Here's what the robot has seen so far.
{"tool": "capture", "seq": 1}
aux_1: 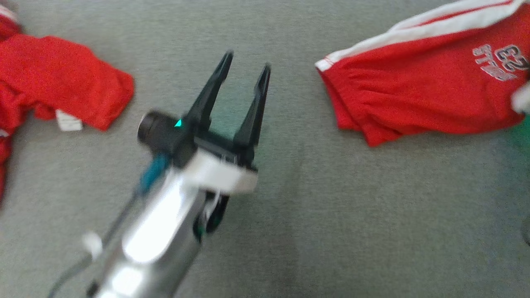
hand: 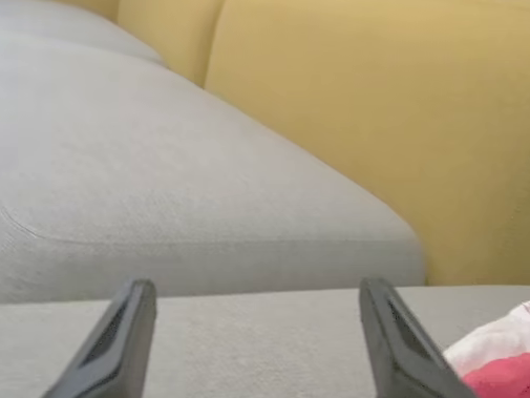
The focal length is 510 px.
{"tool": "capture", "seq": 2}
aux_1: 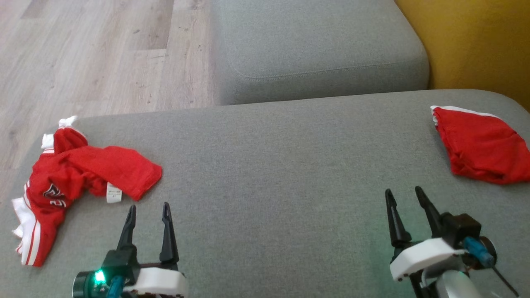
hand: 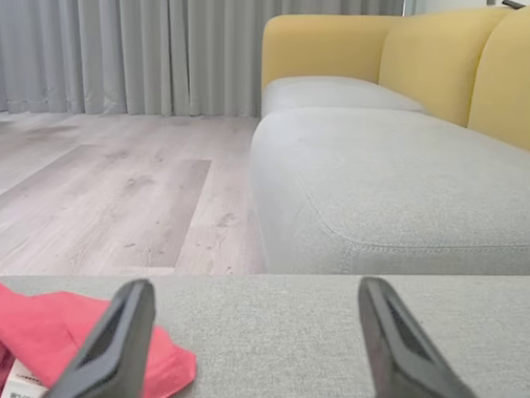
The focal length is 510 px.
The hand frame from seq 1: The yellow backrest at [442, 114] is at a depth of 0.771 meters.
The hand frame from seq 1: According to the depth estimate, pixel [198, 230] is 0.518 meters from the camera.
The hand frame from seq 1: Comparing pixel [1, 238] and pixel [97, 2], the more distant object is pixel [97, 2].
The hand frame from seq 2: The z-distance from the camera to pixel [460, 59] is 1.741 meters.
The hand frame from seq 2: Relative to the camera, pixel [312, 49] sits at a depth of 2.827 meters.
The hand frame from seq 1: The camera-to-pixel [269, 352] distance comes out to 0.287 meters.
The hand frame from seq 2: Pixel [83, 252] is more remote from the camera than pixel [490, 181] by 0.602 meters.
